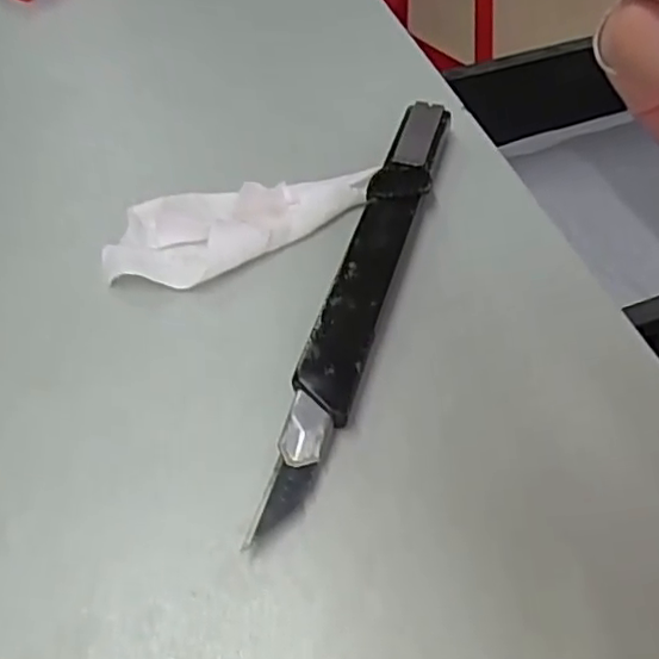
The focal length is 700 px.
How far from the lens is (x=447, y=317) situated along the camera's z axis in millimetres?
180

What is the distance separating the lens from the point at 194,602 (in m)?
0.142

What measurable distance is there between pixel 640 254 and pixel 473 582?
70.1 centimetres

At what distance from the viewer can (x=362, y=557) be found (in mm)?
145

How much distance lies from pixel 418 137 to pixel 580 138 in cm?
76.5

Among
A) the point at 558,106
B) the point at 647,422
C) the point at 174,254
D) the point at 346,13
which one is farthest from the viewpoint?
the point at 558,106

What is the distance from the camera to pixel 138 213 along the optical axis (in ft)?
0.701

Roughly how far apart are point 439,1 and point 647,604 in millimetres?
1142

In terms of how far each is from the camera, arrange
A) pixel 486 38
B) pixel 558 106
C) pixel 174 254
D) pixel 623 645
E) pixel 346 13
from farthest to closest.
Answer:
pixel 486 38 > pixel 558 106 > pixel 346 13 > pixel 174 254 > pixel 623 645

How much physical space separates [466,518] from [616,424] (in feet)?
0.143

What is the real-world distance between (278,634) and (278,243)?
108 mm

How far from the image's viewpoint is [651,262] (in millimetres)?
751

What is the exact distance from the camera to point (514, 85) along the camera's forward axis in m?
0.823

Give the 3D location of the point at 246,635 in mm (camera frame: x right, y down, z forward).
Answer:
(-16, 60, 138)

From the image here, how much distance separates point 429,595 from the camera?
5.50 inches

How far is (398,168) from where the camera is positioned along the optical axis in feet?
0.691

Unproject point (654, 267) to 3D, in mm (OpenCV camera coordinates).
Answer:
(349, -67, 745)

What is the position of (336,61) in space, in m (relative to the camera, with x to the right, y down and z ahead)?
(0.004, -0.133, 0.349)

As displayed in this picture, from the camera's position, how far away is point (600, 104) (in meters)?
0.883

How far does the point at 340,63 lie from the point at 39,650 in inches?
11.62

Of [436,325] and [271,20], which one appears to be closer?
[436,325]

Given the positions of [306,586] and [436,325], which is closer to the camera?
[306,586]

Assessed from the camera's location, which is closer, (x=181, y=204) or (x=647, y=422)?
(x=647, y=422)
